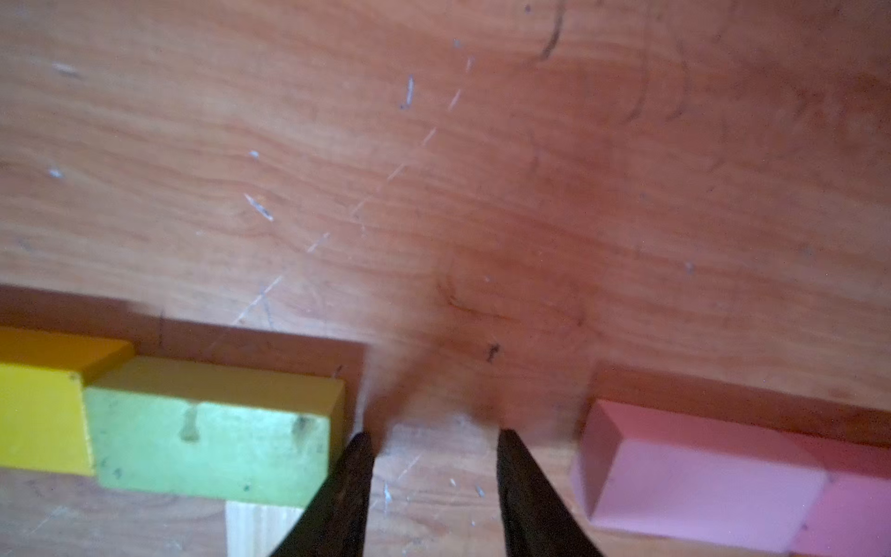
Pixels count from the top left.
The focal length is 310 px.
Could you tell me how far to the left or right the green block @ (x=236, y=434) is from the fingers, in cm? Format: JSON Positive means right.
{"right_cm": -5.3}

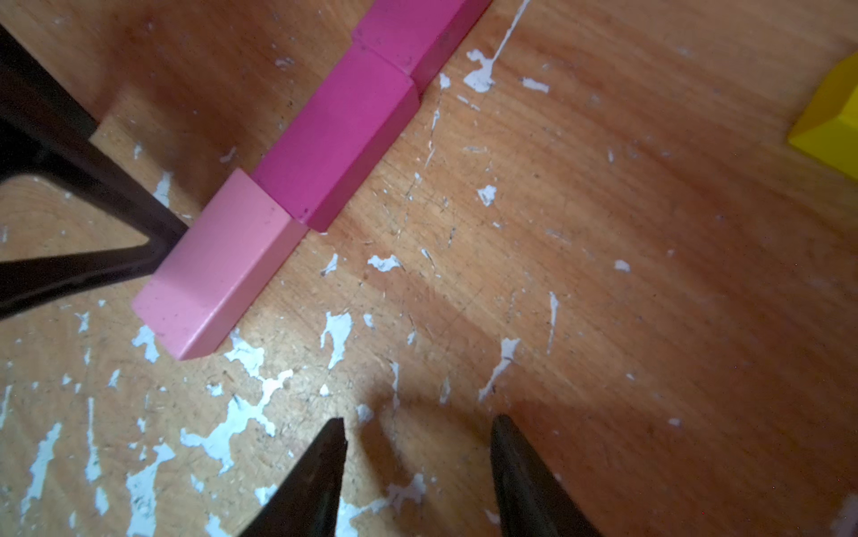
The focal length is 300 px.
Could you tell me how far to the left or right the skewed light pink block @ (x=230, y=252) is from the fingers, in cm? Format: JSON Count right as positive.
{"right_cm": -7.0}

